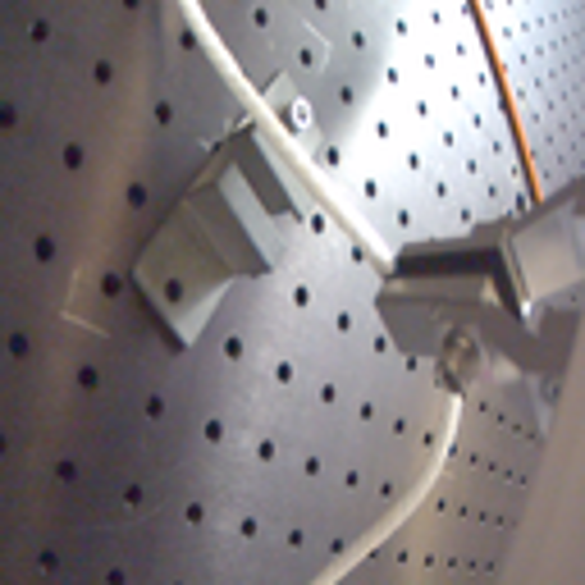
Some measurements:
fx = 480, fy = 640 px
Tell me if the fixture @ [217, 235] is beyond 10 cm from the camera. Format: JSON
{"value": true}

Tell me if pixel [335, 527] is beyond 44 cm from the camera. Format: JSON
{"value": false}

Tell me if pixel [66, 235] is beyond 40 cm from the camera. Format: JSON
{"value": false}

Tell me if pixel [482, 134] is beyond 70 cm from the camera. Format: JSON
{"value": false}

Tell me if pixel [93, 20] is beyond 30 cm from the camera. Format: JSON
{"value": false}

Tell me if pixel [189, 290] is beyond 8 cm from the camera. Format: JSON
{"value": true}

